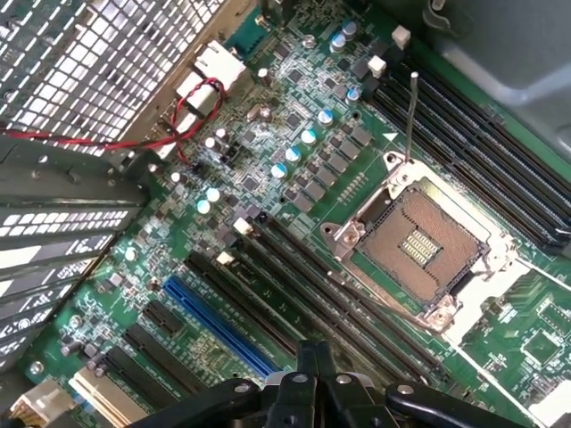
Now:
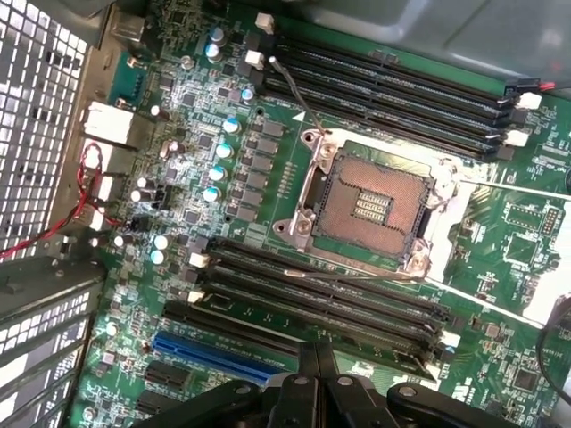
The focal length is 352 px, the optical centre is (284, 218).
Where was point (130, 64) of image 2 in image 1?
[257, 21]
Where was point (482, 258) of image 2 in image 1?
[500, 339]
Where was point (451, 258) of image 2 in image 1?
[472, 326]
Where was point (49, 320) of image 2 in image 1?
[88, 221]
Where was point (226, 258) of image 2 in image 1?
[265, 235]
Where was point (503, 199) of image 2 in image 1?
[545, 294]
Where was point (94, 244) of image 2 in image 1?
[151, 170]
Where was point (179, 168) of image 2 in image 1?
[258, 135]
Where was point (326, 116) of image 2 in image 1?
[415, 146]
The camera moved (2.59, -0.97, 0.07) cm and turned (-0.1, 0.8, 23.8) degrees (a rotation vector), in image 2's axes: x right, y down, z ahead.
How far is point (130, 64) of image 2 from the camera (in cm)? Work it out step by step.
Match in image 1: (257, 21)
Lens distortion: small
With the camera's turn undone = (257, 21) rotated by (0.1, -0.8, -23.8) degrees = (175, 48)
Parallax in x = 175 − 130 = 45 px
Pixels from centre = 175 − 284 = -109 px
Depth = (focal length × move right − pixels from centre × move ahead) / parallax = (352 × 2.59 − (-109) × 0.07) / 45 = (911.68 − (-7.63)) / 45 = 919.31 / 45 = 20.4 cm
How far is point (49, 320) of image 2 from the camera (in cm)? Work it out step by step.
Match in image 1: (88, 221)
Lens distortion: small
With the camera's turn undone = (88, 221) rotated by (0.1, -0.8, -23.8) degrees = (100, 301)
Parallax in x = 100 − 49 = 51 px
Pixels from centre = 100 − 284 = -184 px
Depth = (focal length × move right − pixels from centre × move ahead) / parallax = (352 × 2.59 − (-184) × 0.07) / 51 = (911.68 − (-12.88)) / 51 = 924.56 / 51 = 18.1 cm
